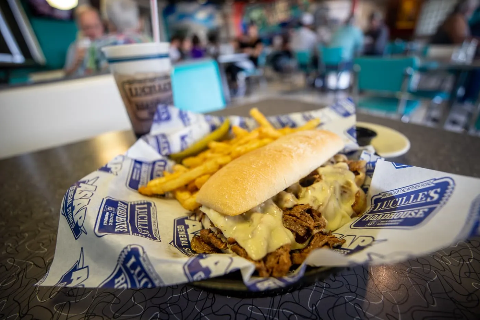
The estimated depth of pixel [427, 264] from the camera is 21.6 centimeters.
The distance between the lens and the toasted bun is 26.5 centimeters.
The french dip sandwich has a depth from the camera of 26.7 centimeters.
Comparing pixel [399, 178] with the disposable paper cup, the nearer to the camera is pixel [399, 178].
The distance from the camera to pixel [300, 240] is 23.3 centimeters.
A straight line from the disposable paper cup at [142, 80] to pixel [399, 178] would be 30.5 centimeters long.
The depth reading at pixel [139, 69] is 35.1 centimeters.
